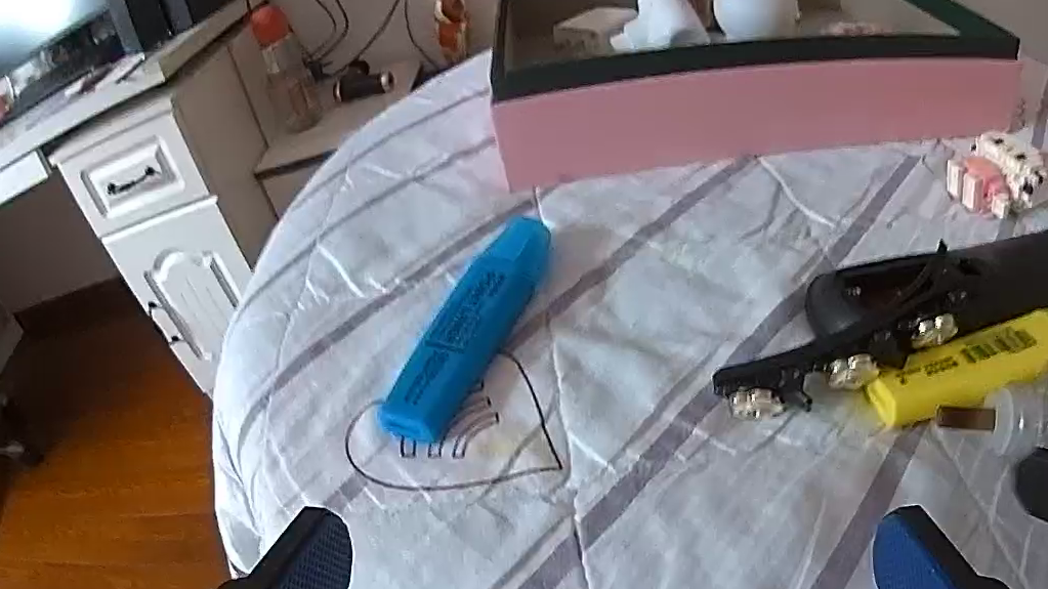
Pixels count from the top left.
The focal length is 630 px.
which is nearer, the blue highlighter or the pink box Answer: blue highlighter
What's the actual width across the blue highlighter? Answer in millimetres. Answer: 26
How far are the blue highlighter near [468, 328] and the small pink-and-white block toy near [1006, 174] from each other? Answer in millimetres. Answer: 237
